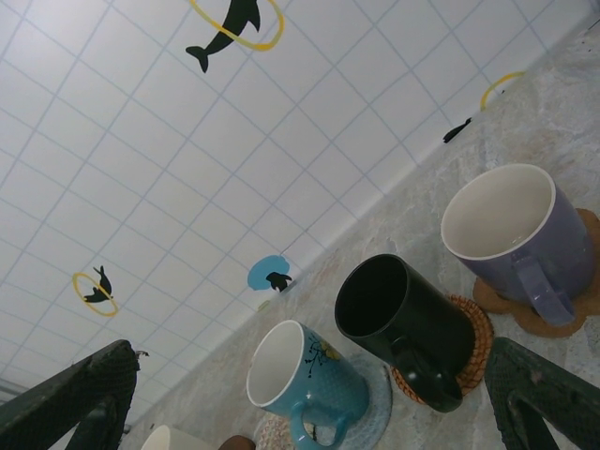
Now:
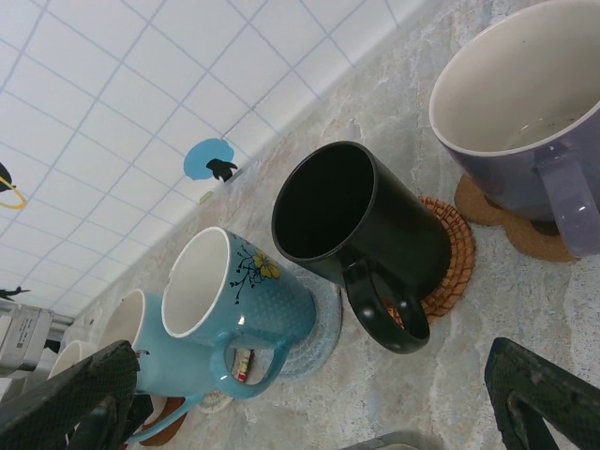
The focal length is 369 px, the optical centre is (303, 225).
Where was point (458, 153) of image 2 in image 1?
[464, 259]
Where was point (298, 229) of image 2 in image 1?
[354, 319]
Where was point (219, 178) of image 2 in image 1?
[276, 288]
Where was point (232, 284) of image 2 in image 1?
[306, 361]
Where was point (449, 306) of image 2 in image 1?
[478, 379]
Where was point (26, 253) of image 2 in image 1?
hidden
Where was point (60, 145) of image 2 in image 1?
[154, 263]
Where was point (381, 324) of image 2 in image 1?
[423, 384]
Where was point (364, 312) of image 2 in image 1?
[409, 375]
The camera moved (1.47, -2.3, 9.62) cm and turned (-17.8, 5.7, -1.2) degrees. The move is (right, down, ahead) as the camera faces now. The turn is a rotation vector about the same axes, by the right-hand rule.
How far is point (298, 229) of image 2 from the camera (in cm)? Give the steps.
Match in image 1: (354, 319)
Lens distortion: small
With the camera's turn undone = (354, 319) rotated by (17.8, -5.7, 1.2) degrees = (315, 203)
Disparity in y = 203 - 229 = -26 px
Pixels from centre = 203 - 225 = -22 px
Depth = (focal length × move down - pixels from centre × move ahead) / disparity = (369 × (-2.3) - (-22) × 9.62) / (-26) = (-848.7 - (-211.64)) / (-26) = -637.06 / (-26) = 24.5 cm
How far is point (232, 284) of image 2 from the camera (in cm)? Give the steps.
Match in image 1: (306, 361)
Lens distortion: small
With the camera's turn undone = (306, 361) rotated by (17.8, -5.7, 1.2) degrees = (268, 241)
Disparity in y = 241 - 284 = -43 px
Pixels from centre = 241 - 225 = 16 px
Depth = (focal length × move down - pixels from centre × move ahead) / disparity = (369 × (-2.3) - 16 × 9.62) / (-43) = (-848.7 - 153.92) / (-43) = -1002.62 / (-43) = 23.3 cm
